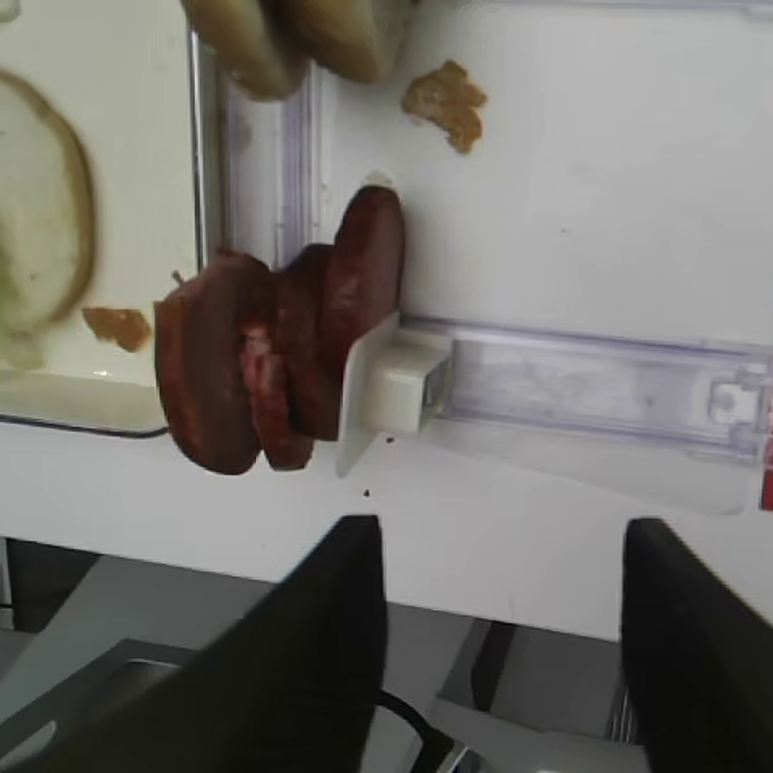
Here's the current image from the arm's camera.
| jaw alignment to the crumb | Left by 0.7 inches, then up by 2.4 inches. |
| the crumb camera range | 9.5 inches. |
